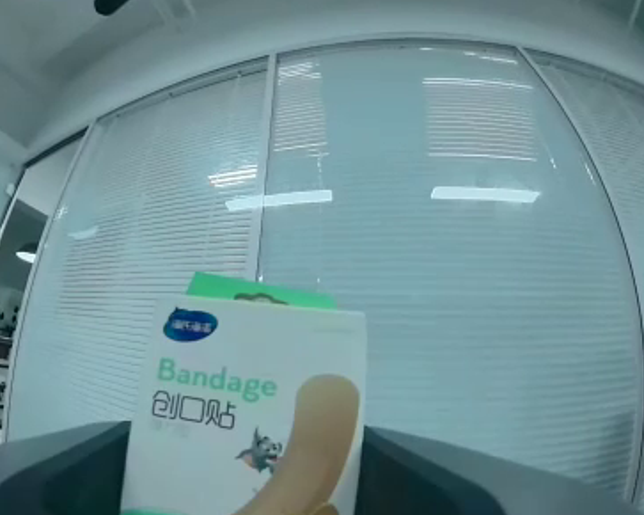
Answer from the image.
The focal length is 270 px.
Input: Say how far the spot at column 355, row 185 is from the spot at column 251, row 160. Measure in centimeters. Roughly is fine. Digits only.
Output: 34
Input: Depth estimate for the spot at column 245, row 189, please. Measure in centimeters. Roughly is fine. Digits only.
Output: 77
Input: Compute the norm of the vector from the spot at column 247, row 460 to the spot at column 130, row 299. Measure in centimeters. Roughly is fine. Digits only.
Output: 82
